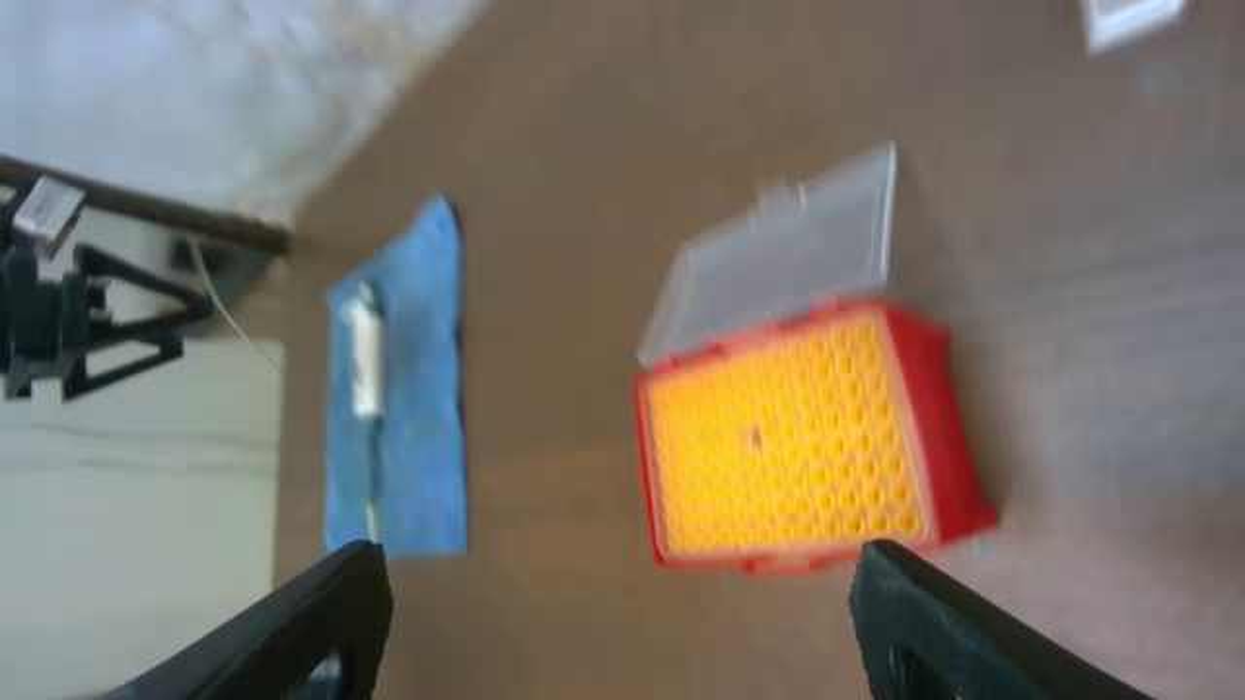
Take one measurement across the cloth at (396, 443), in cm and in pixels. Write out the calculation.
Physical span ≈ 31.1 cm
Opposite edges: (396, 240), (396, 555)
Span in pixels = 555 - 240 = 315 px
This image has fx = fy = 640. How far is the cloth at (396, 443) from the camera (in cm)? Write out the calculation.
Depth = focal length × physical span / span in pixels = 640 × 31.1 / 315 = 63.2 cm
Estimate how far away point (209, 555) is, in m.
1.50
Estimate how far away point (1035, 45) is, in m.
0.24
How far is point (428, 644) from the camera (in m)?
0.53
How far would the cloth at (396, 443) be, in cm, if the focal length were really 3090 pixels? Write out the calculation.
Depth = focal length × physical span / span in pixels = 3090 × 31.1 / 315 = 305.1 cm
